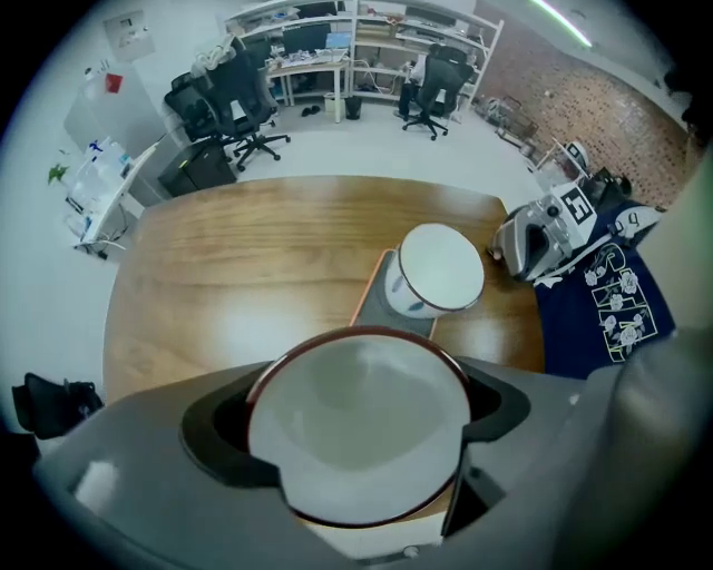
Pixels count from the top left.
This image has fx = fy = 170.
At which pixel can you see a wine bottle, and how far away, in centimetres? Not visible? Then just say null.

null

